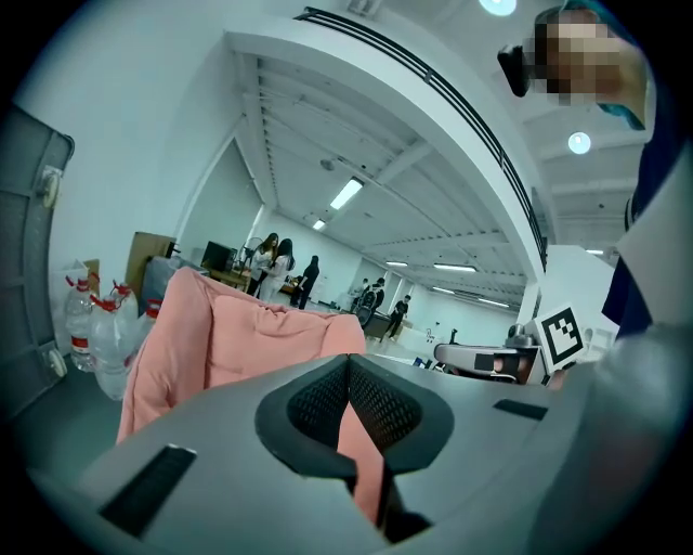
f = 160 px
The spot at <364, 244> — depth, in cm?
526.4 centimetres.

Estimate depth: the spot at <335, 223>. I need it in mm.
4854 millimetres.

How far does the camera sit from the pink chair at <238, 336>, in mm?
403 millimetres.

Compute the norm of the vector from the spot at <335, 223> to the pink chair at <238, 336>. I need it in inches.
188.0 inches.

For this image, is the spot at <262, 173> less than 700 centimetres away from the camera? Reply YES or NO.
YES.

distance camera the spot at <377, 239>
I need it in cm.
495.9 centimetres.

